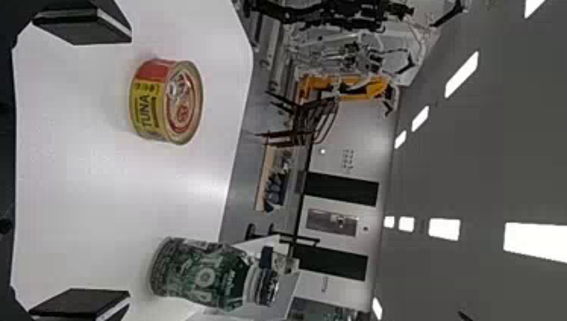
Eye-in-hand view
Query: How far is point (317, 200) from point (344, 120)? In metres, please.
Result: It's about 2.537 metres.
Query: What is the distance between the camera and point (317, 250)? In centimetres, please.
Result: Roughly 982.9 centimetres.
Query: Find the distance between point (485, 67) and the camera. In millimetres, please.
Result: 4383 millimetres or so.
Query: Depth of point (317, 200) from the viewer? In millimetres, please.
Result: The depth is 9856 millimetres.
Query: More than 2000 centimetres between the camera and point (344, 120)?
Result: No
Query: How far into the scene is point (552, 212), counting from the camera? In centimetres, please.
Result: Roughly 252.5 centimetres from the viewpoint.
